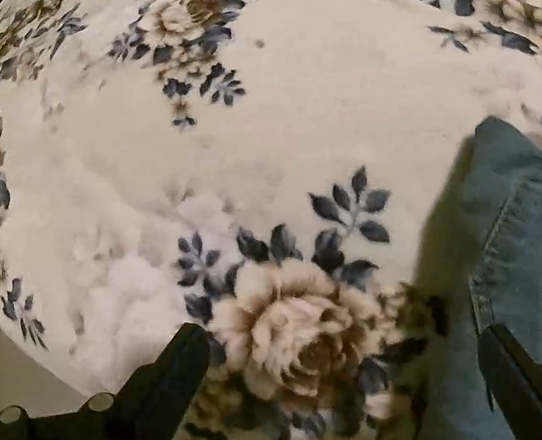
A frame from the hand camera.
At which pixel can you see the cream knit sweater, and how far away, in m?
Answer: This image doesn't seem to have a cream knit sweater in it.
Work out how far pixel x=313, y=111 is from pixel x=432, y=355. Measure in m.
Answer: About 0.186m.
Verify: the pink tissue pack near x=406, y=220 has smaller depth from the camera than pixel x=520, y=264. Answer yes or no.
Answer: I can't tell, because I don't see any pink tissue pack.
Along the viewing direction, how far away is pixel x=51, y=141, in m?
Answer: About 0.330m.
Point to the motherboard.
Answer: I can't tell, because I don't see any motherboard.
the floral blanket near x=280, y=71 or pixel x=242, y=310 nearer to camera
Answer: Pixel x=242, y=310.
